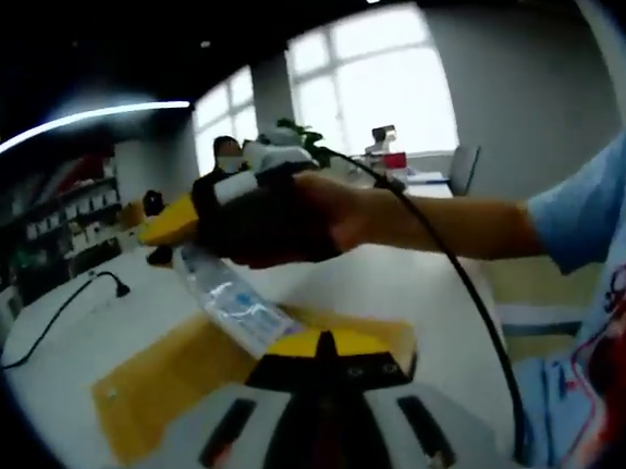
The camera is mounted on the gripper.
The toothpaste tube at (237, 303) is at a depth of 13.4 centimeters.
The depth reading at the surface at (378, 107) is 205.4 centimeters.
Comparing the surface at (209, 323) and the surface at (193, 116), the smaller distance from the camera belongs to the surface at (209, 323).
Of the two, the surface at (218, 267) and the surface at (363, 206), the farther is the surface at (363, 206).
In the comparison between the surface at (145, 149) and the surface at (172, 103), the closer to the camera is the surface at (172, 103).
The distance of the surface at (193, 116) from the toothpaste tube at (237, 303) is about 464.8 centimeters.
